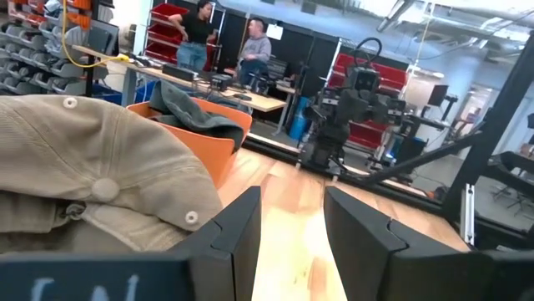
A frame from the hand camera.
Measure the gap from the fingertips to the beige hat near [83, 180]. 0.149 m
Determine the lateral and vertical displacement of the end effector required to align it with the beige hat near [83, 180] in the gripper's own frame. left: 0.133 m / down: 0.022 m
